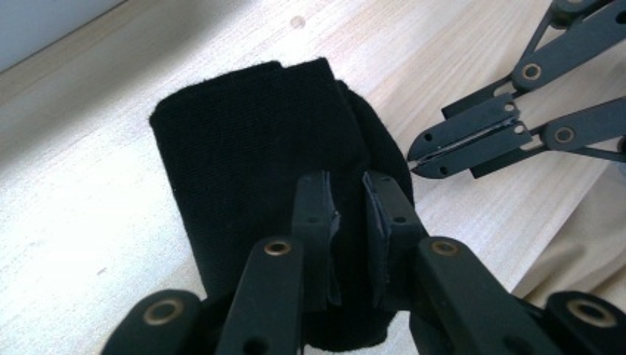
depth at the folded black cloth near [253, 164]	10 cm
distance the point at [105, 181] to the folded black cloth near [253, 164]	6 cm
nearer item, the point at [265, 117] vs the point at [592, 209]	The point at [265, 117]
the point at [112, 27] distance from viewpoint	12 cm
greater camera distance (the point at [530, 281], the point at [105, 181])	The point at [530, 281]
spatial distance the point at [112, 27] to the point at [265, 117]	8 cm
the point at [384, 145] to the point at [530, 281] dist	19 cm
the point at [467, 122] depth from viewpoint	11 cm
